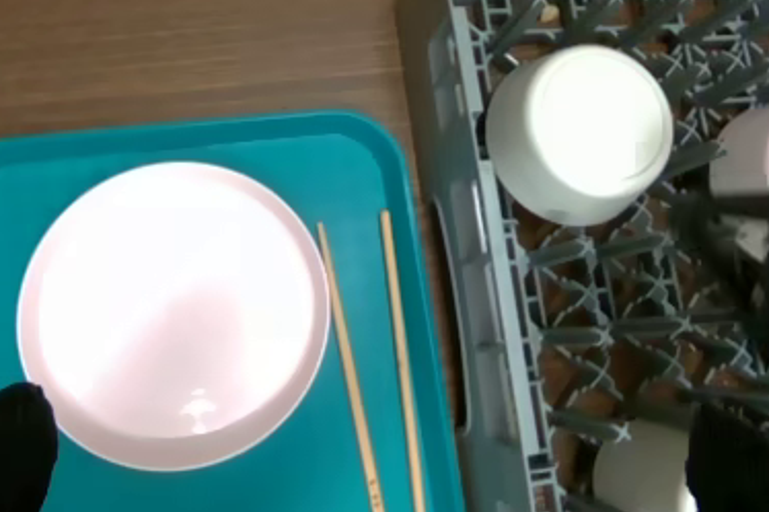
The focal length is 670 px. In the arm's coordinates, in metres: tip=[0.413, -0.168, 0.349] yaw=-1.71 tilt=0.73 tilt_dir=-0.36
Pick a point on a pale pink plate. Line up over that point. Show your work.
Pale pink plate: at (173, 315)
Going straight down, the gripper lands at: (267, 370)
Error right in the image ≈ -0.060 m
Error up in the image ≈ 0.034 m
Image right, in the arm's axes = (cos(yaw), sin(yaw)) = (cos(-1.71), sin(-1.71)) = (-0.139, -0.990)
Image up, in the arm's axes = (-sin(yaw), cos(yaw)) = (0.990, -0.139)
Move = error right · image right + error up · image up = -0.060 · (-0.139, -0.990) + 0.034 · (0.990, -0.139) = (0.042, 0.055) m
Target = tip + move = (0.413, -0.168) + (0.042, 0.055) = (0.455, -0.113) m
Length of the move = √(0.042² + 0.055²) = 0.069 m
Lined up before moving (within 0.02 m)? 0.069 ≥ 0.02, so no
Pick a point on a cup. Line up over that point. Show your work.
Cup: at (580, 118)
Going straight down, the gripper lands at: (267, 370)
Error right in the image ≈ 0.175 m
Error up in the image ≈ 0.150 m
Image right, in the arm's axes = (cos(yaw), sin(yaw)) = (cos(-1.71), sin(-1.71)) = (-0.139, -0.990)
Image up, in the arm's axes = (-sin(yaw), cos(yaw)) = (0.990, -0.139)
Move = error right · image right + error up · image up = 0.175 · (-0.139, -0.990) + 0.150 · (0.990, -0.139) = (0.124, -0.194) m
Target = tip + move = (0.413, -0.168) + (0.124, -0.194) = (0.537, -0.362) m
Length of the move = √(0.124² + (-0.194)²) = 0.230 m
Lined up before moving (within 0.02 m)? 0.230 ≥ 0.02, so no
